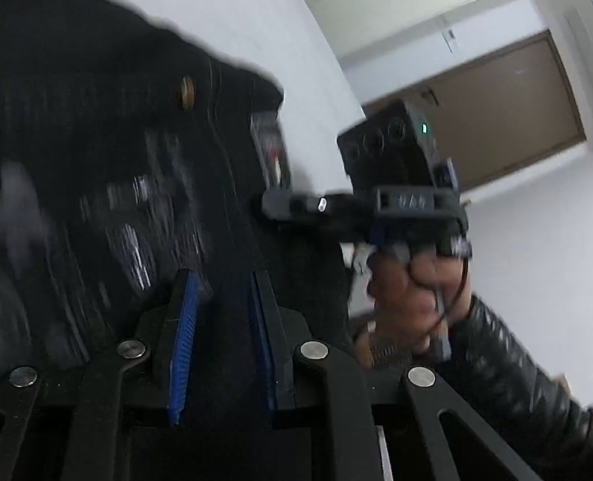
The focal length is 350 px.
From the lens, the spot at pixel (500,219) is about 2.9 metres away.
The camera sees the spot at pixel (498,131) at a depth of 2.9 metres.
As far as I can tell, the spot at pixel (467,171) is 3.2 metres from the camera.
Of the spot at pixel (19,278) and the spot at pixel (490,146), the one with the larger depth is the spot at pixel (490,146).
